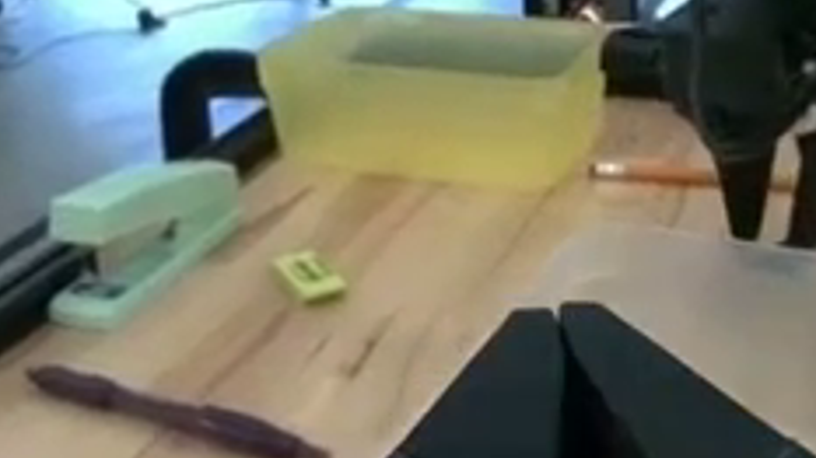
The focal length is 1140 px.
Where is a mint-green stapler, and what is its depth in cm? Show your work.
Location: (148, 215)
Edge pixels: (145, 166), (145, 302)
Apparent span = 302 - 166 = 136 px
Physical span ≈ 6.3 cm
Depth = focal length * physical span / apparent span = 1140 * 6.3 / 136 = 52.8 cm
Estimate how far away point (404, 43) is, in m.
0.77
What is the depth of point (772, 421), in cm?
41.2
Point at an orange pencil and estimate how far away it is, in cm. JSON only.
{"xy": [611, 169], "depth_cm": 63.5}
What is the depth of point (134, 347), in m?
0.47
